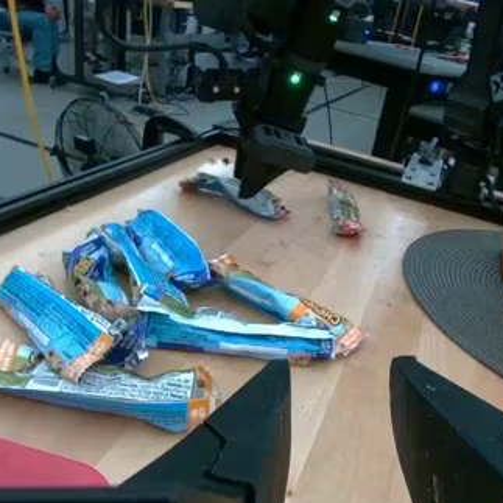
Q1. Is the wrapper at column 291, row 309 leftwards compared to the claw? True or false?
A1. True.

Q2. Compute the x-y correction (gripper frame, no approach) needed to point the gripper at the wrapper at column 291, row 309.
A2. Left by 1.0 cm, down by 8.3 cm.

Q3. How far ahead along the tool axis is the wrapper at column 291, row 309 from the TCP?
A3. 23.6 cm.

